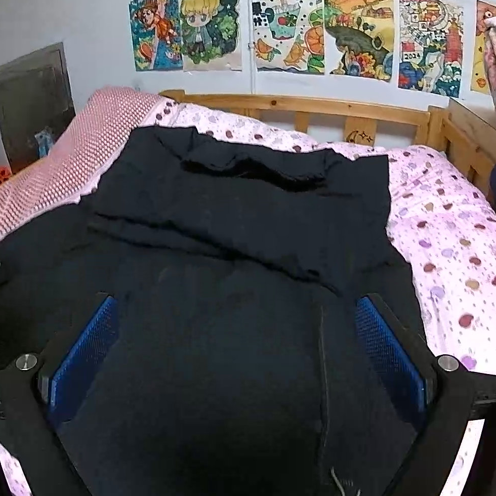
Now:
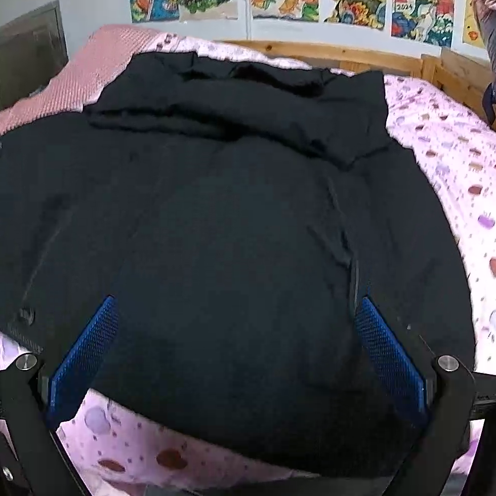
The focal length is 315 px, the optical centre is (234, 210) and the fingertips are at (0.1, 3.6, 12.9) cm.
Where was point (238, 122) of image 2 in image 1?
[234, 247]
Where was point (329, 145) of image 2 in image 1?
[325, 271]
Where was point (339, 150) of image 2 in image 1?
[334, 276]
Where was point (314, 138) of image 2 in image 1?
[310, 268]
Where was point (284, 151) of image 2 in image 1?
[279, 283]
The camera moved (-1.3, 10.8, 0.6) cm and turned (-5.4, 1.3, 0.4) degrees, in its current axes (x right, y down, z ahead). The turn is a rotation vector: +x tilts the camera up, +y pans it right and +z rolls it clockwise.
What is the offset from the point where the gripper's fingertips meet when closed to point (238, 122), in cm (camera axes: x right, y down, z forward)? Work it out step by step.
In image 1: (234, 247)
Lens distortion: small
Without the rotation = (234, 247) rotated by (5.4, -1.3, -0.4) degrees = (227, 217)
Disparity in y = 217 - 122 = 95 px
Pixels from centre = 217 - 210 = 7 px
Depth = (focal length · move down - pixels from centre · move ahead) / disparity = (315 · 10.8 - 7 · 0.6) / 95 = (3402 - 4.2) / 95 = 3397.8 / 95 = 35.8 cm
Right of the camera ≈ 0.5 cm
Down from the camera ≈ -10.3 cm
Offset = (right, down, depth) - fingertips = (0.5, -10.3, 35.8) - (0.1, 3.6, 12.9) = (0.4, -13.9, 22.9) cm
Between the fingers? no
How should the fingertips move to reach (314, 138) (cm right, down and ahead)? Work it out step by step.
In image 1: (310, 268)
Lens distortion: small
Without the rotation = (310, 268) rotated by (5.4, -1.3, -0.4) degrees = (302, 237)
Disparity in y = 237 - 138 = 99 px
Pixels from centre = 237 - 210 = 27 px
Depth = (focal length · move down - pixels from centre · move ahead) / disparity = (315 · 10.8 - 27 · 0.6) / 99 = (3402 - 16.2) / 99 = 3385.8 / 99 = 34.2 cm
Right of the camera ≈ 9.1 cm
Down from the camera ≈ -8.1 cm
Offset = (right, down, depth) - fingertips = (9.1, -8.1, 34.2) - (0.1, 3.6, 12.9) = (9.0, -11.7, 21.3) cm
Between the fingers? no
